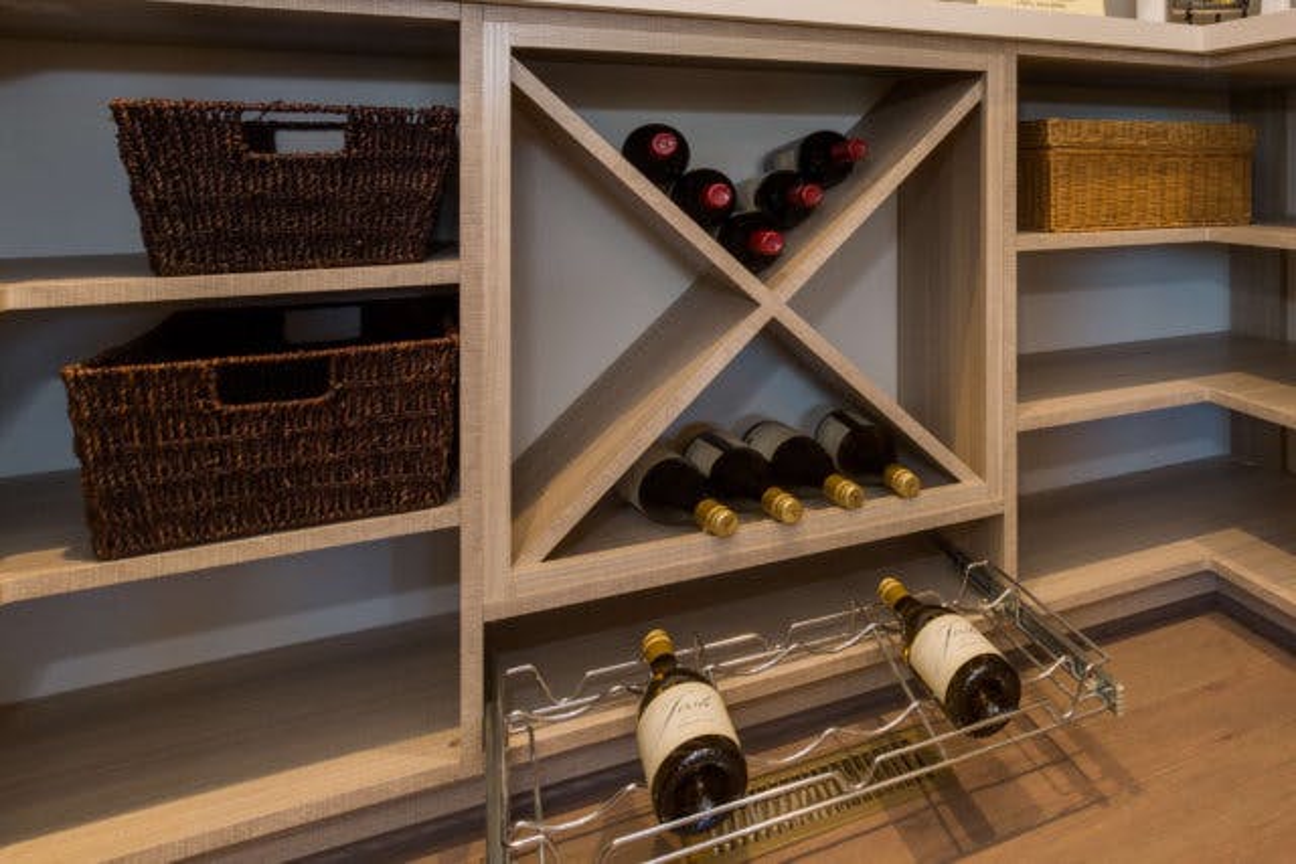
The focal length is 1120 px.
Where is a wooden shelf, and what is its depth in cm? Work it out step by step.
Position in the image: (701, 555)
Edge pixels: (487, 599), (1001, 502)
Size in the image = sqrt((1001 - 487)^2 + (599 - 502)^2) = 523 px
Physical size ≈ 56.7 cm
Distance from the camera = focal length * physical size / size in the image = 1120 * 56.7 / 523 = 121.4 cm
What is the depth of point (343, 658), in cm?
132.0
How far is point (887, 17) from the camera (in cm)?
119.7
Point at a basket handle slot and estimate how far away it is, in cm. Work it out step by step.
Position in the image: (274, 381)
Edge pixels: (215, 385), (333, 377)
Size in the image = sqrt((333 - 215)^2 + (385 - 377)^2) = 118 px
Physical size ≈ 11.9 cm
Distance from the camera = focal length * physical size / size in the image = 1120 * 11.9 / 118 = 112.9 cm
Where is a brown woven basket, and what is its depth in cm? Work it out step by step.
Position in the image: (262, 425)
Edge pixels: (79, 458), (456, 389)
Size in the image = sqrt((456 - 79)^2 + (458 - 389)^2) = 383 px
Physical size ≈ 35.9 cm
Distance from the camera = focal length * physical size / size in the image = 1120 * 35.9 / 383 = 105.0 cm
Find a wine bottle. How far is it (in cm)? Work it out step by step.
Position in the image: (685, 739)
Edge pixels: (659, 630), (707, 828)
Size in the image = sqrt((707 - 659)^2 + (828 - 630)^2) = 204 px
Physical size ≈ 18.3 cm
Distance from the camera = focal length * physical size / size in the image = 1120 * 18.3 / 204 = 100.5 cm
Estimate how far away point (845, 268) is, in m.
1.555
